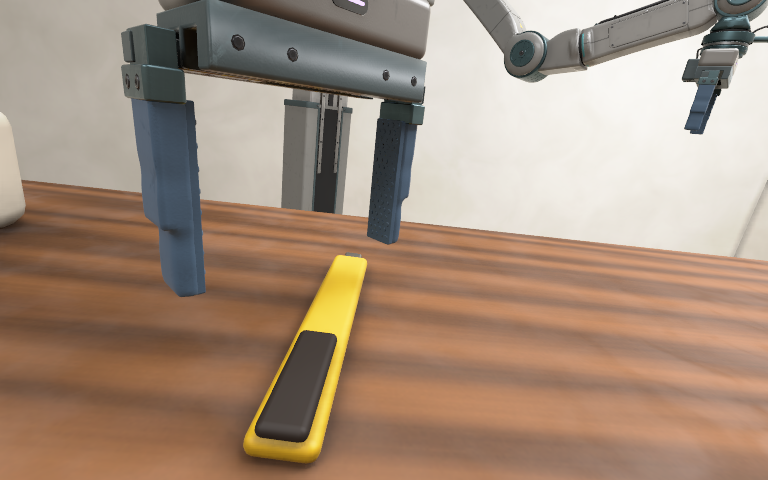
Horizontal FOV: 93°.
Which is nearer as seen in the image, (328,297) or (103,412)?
(103,412)

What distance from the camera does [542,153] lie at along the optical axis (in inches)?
89.47

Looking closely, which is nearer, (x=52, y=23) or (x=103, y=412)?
(x=103, y=412)

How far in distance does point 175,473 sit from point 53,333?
10.9 centimetres

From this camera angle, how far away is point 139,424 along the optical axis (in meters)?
0.13

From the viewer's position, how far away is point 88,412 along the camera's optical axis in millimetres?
132

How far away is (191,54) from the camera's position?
0.13 metres

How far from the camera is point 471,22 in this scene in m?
2.04

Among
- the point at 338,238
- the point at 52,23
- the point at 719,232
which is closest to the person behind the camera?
the point at 338,238

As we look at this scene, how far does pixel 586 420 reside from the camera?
0.16 meters

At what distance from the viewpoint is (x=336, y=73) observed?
0.494 feet

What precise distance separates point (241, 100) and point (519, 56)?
176.2 cm

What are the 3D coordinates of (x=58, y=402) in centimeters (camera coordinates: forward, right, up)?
(13.4, -11.9, -6.0)

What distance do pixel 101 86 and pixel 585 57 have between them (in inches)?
96.97

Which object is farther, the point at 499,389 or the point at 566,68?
the point at 566,68

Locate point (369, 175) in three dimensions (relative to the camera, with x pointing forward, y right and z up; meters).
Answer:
(2.282, -0.090, 0.402)

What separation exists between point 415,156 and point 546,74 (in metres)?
1.41

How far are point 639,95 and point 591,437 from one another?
2.66 metres

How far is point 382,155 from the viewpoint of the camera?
0.726 ft

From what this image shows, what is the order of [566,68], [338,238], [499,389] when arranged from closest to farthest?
[499,389], [338,238], [566,68]

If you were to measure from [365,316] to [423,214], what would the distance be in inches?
85.73

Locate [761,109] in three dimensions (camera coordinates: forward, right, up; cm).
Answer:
(223.1, 229.8, 79.4)

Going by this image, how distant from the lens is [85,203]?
363mm
